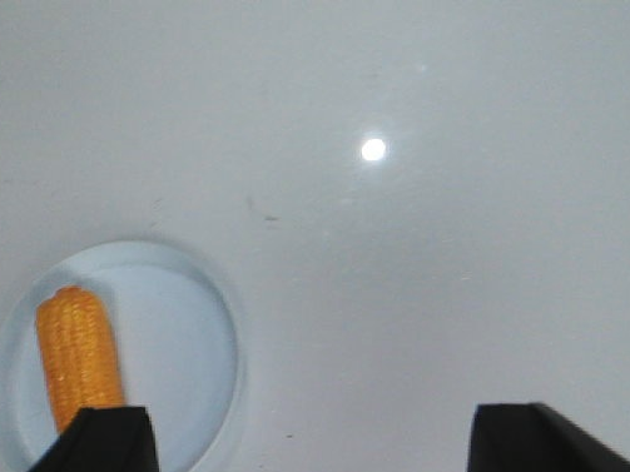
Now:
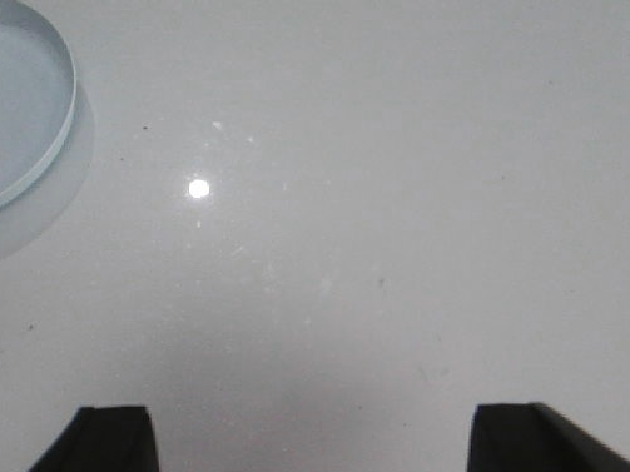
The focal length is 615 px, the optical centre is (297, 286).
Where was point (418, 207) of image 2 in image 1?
out of view
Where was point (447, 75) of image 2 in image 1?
hidden
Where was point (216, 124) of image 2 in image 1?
[357, 455]
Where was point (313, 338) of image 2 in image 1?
out of view
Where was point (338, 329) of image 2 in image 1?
out of view
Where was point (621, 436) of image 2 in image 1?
out of view
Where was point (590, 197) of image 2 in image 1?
out of view
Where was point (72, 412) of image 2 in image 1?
out of view
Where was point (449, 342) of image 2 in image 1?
out of view
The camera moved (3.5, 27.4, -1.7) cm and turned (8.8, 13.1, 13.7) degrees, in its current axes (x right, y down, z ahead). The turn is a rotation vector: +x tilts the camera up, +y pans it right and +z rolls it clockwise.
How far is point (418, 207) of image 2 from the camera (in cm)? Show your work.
Match in image 1: out of view, so can't triangulate
Estimated depth ≈ 37.6 cm
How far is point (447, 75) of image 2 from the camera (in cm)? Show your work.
Match in image 1: hidden, so can't triangulate
Estimated depth ≈ 41.6 cm
